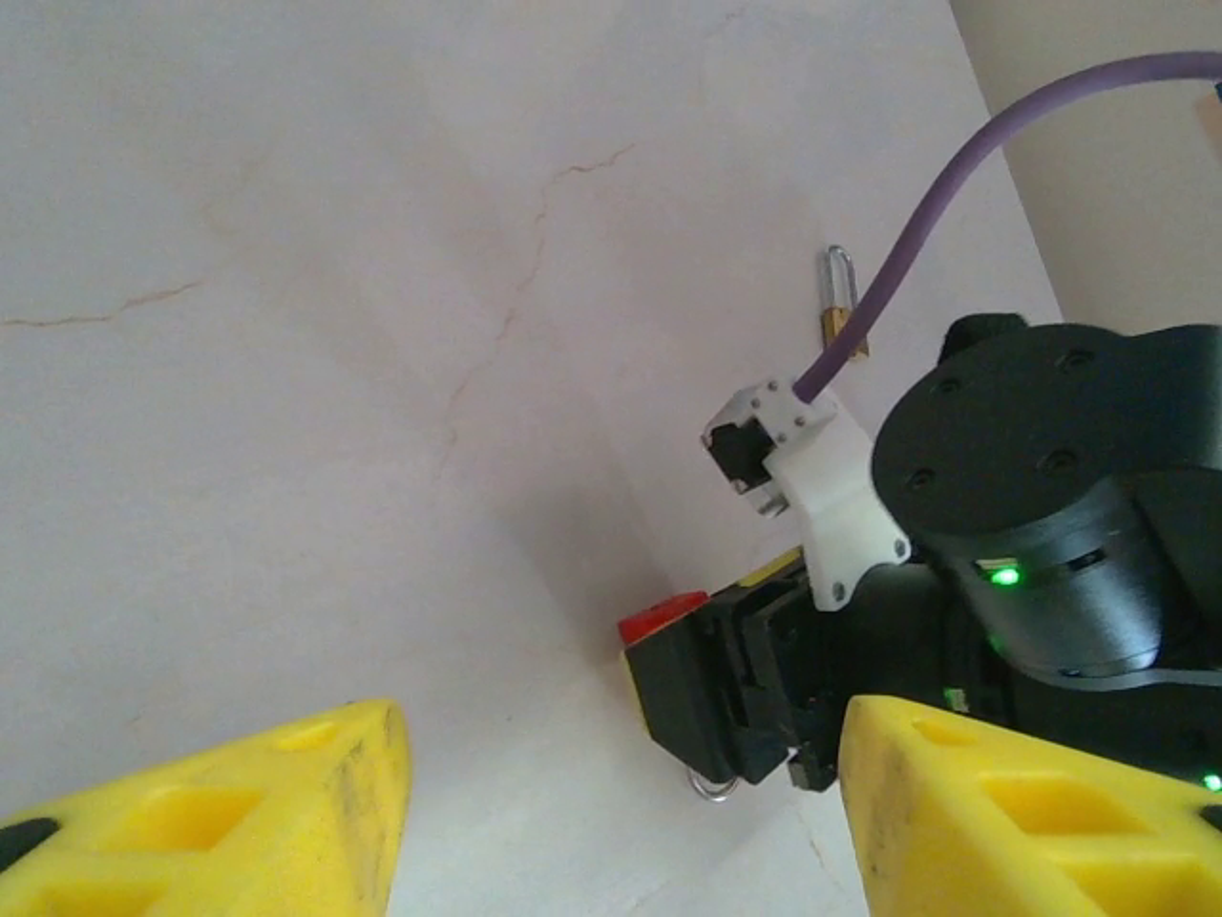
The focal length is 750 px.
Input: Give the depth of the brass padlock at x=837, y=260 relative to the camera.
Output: approx. 47.1 cm
